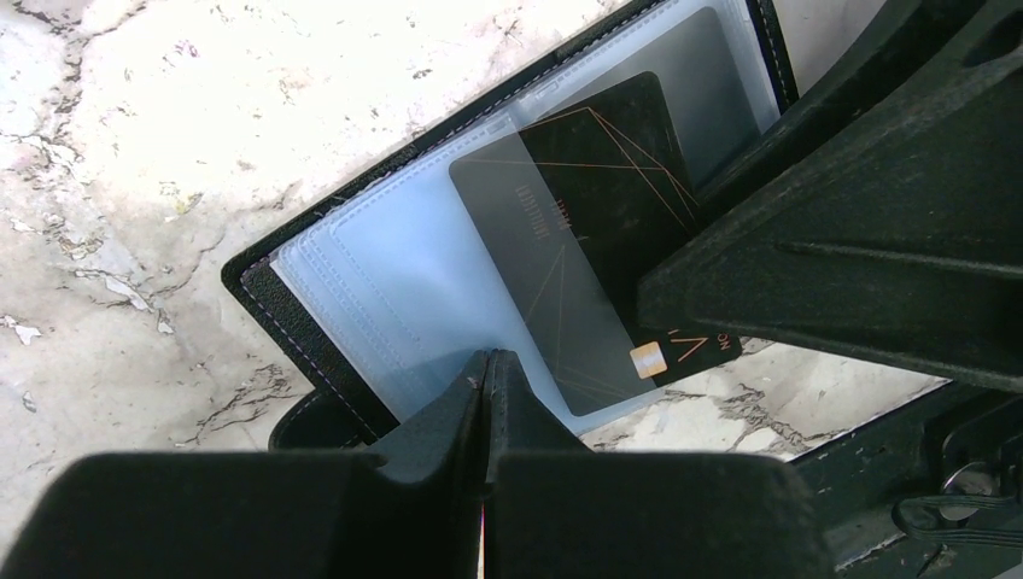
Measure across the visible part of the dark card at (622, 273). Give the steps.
True span ≈ 8.6 cm
Edges: (549, 117), (673, 380)
Apparent span = √((673 - 549)² + (380 - 117)²) = 291 px
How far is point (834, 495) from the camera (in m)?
0.218
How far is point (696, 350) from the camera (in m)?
0.158
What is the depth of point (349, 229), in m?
0.134
